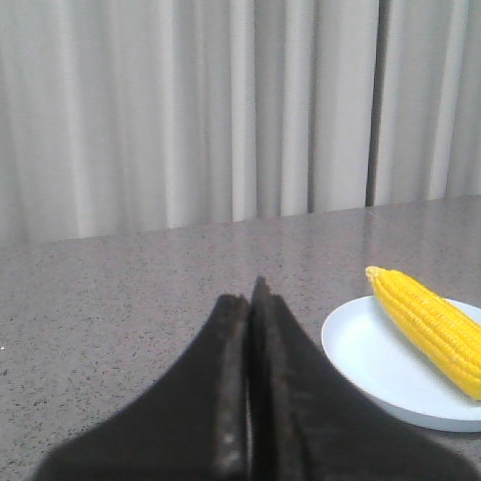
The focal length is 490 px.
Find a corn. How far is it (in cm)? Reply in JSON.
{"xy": [470, 356], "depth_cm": 37.9}
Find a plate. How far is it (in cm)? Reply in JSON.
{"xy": [364, 343], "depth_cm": 45.7}
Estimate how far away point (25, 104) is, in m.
0.68
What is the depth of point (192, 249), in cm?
68.9
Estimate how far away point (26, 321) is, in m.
0.51
